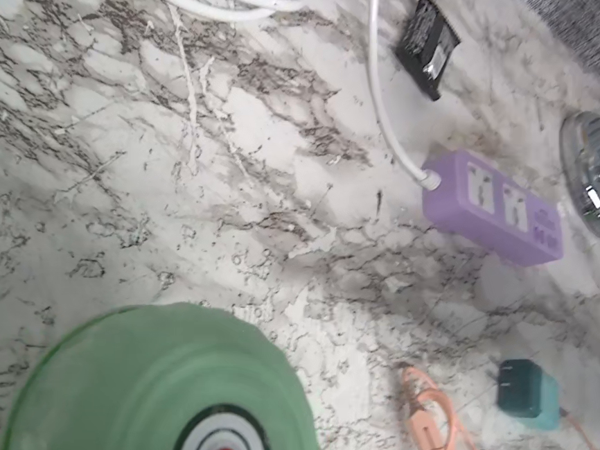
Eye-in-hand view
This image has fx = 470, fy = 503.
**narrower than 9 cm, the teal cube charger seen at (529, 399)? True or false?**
true

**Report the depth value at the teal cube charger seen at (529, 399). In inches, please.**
13.9

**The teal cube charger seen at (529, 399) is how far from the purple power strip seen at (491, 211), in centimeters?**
13.6

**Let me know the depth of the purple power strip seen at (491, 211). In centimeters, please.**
36.2

